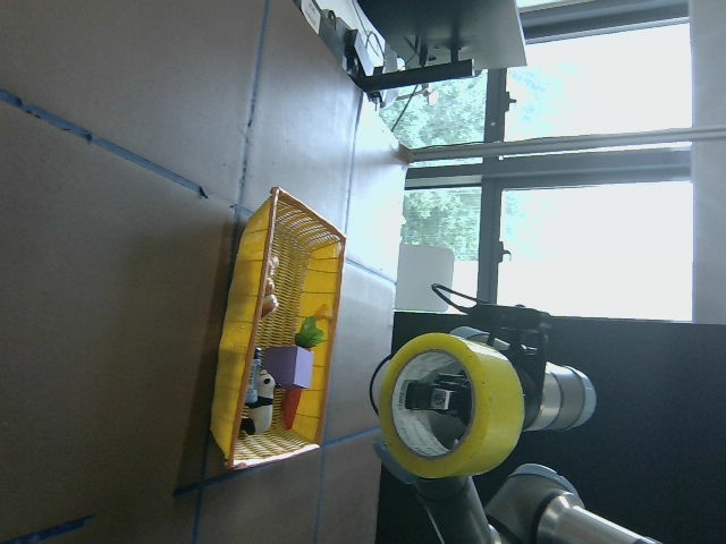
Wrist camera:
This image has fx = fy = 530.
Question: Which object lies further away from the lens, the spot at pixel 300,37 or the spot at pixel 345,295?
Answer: the spot at pixel 345,295

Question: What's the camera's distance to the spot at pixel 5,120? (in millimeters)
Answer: 463 mm

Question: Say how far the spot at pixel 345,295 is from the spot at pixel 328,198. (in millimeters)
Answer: 228 mm

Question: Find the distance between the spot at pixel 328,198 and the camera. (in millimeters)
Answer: 1089 mm

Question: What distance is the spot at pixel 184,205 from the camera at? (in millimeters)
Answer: 683 mm

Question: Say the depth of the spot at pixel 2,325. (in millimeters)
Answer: 463 mm

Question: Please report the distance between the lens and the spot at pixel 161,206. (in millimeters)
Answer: 644 mm

